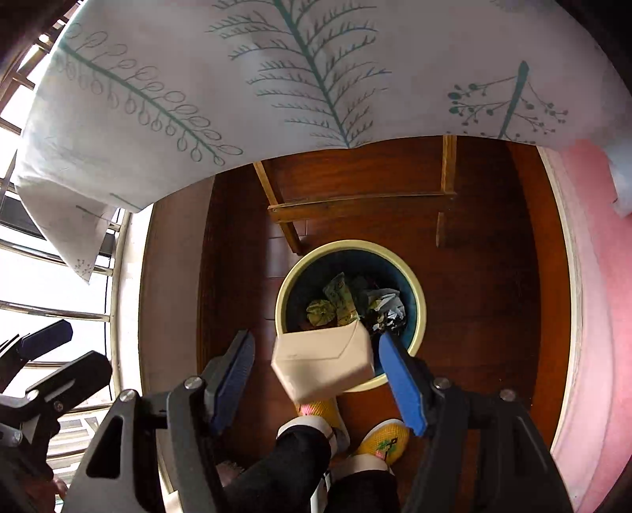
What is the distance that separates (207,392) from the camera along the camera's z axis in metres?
0.069

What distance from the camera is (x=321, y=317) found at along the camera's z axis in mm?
477

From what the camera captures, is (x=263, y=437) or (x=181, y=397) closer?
(x=181, y=397)

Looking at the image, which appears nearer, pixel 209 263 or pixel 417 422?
pixel 417 422

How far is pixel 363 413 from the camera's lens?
55.4cm

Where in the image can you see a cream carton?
[324,363]

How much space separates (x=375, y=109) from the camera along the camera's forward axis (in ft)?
0.324

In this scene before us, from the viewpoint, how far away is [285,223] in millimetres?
572

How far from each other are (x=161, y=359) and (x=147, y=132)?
56.4 cm

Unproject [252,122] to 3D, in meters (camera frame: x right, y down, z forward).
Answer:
(-0.034, -0.080, 0.109)

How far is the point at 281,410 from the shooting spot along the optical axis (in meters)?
0.622

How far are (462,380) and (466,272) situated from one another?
0.918 ft

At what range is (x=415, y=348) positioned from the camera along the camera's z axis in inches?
12.91

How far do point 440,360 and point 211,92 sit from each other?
2.113ft

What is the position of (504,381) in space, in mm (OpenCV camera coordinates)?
(503, 296, 450)

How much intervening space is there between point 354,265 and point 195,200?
520mm

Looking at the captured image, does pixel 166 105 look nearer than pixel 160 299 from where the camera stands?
Yes

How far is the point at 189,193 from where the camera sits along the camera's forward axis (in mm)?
613
